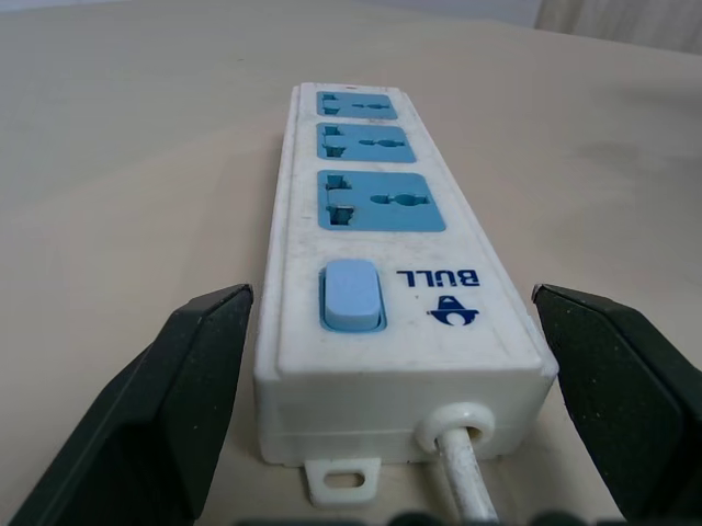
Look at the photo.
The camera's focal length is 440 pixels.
the pale blue rocker switch seen at (353,297) span across ... 12 millimeters
